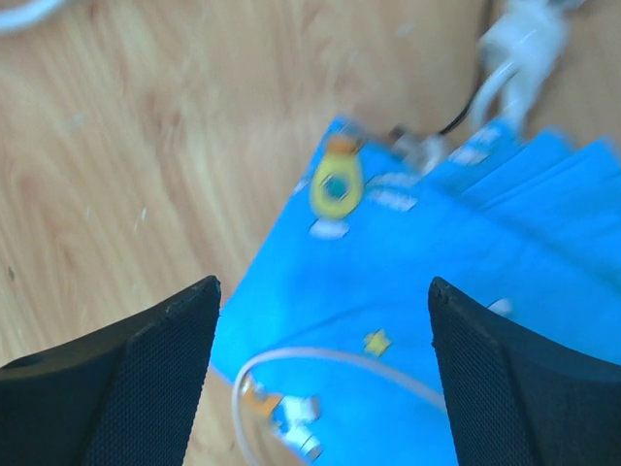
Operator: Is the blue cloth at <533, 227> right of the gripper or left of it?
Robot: right
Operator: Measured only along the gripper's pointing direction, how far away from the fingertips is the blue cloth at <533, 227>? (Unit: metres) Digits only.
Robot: 0.034
